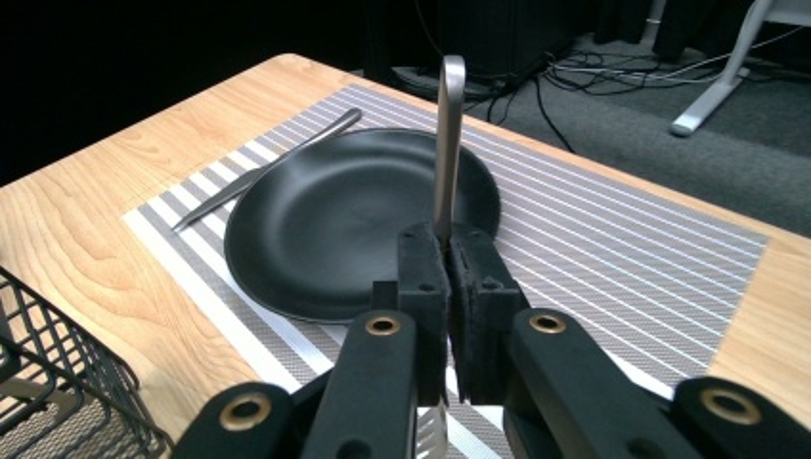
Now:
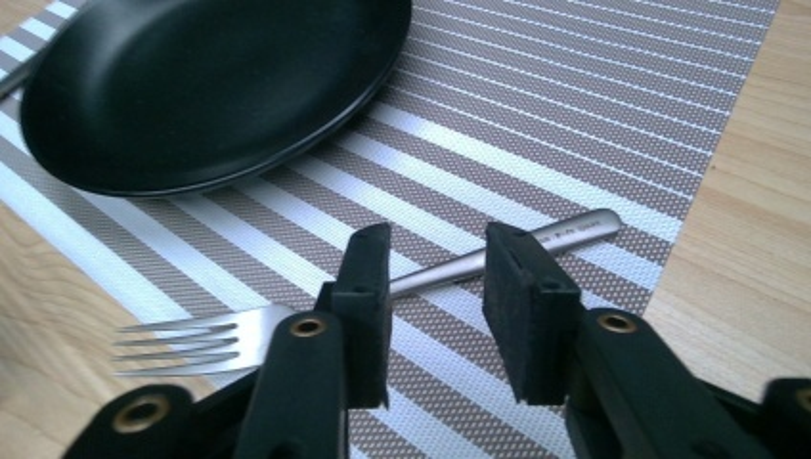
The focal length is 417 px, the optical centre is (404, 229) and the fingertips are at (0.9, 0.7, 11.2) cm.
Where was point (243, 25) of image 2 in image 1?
[375, 195]
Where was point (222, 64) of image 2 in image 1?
[359, 223]
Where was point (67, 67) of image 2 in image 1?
[255, 210]
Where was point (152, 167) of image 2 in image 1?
[308, 297]
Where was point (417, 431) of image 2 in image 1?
out of view
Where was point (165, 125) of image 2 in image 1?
[316, 264]
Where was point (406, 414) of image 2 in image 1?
out of view
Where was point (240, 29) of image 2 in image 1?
[372, 198]
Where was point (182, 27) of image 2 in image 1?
[333, 190]
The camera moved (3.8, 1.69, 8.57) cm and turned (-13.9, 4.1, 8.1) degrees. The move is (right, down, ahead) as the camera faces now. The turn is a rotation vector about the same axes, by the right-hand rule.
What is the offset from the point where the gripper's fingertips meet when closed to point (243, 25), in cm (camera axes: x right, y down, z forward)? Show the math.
Same point in image 1: (375, 195)
Lens distortion: small
With the camera's turn undone = (375, 195) rotated by (13.9, -4.1, -8.1) degrees = (330, 96)
Disparity in x = 330 - 243 = 87 px
Pixels from centre = 330 - 404 = -74 px
Depth = (focal length · move right - pixels from centre · move ahead) / disparity = (417 · 3.8 - (-74) · 8.57) / 87 = (1584.6 - (-634.18)) / 87 = 2218.78 / 87 = 25.5 cm
Right of the camera = (x - centre x) · depth / focal length = (243 - 404) · 25.5 / 417 = -9.8 cm
Down from the camera = (y - centre y) · depth / focal length = (25 - 229) · 25.5 / 417 = -12.5 cm
From the fingertips = (right, down, depth) - fingertips = (-9.8, -12.5, 25.5) - (0.9, 0.7, 11.2) = (-10.7, -13.2, 14.3) cm
If I closed now, would that point be between the fingertips? no
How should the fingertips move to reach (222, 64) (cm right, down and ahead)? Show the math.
Same point in image 1: (359, 223)
Lens distortion: small
With the camera's turn undone = (359, 223) rotated by (13.9, -4.1, -8.1) degrees = (319, 128)
Disparity in x = 319 - 222 = 97 px
Pixels from centre = 319 - 404 = -85 px
Depth = (focal length · move right - pixels from centre · move ahead) / disparity = (417 · 3.8 - (-85) · 8.57) / 97 = (1584.6 - (-728.45)) / 97 = 2313.05 / 97 = 23.8 cm
Right of the camera = (x - centre x) · depth / focal length = (222 - 404) · 23.8 / 417 = -10.4 cm
Down from the camera = (y - centre y) · depth / focal length = (64 - 229) · 23.8 / 417 = -9.4 cm
From the fingertips = (right, down, depth) - fingertips = (-10.4, -9.4, 23.8) - (0.9, 0.7, 11.2) = (-11.3, -10.1, 12.6) cm
If I closed now, would that point be between the fingertips? no
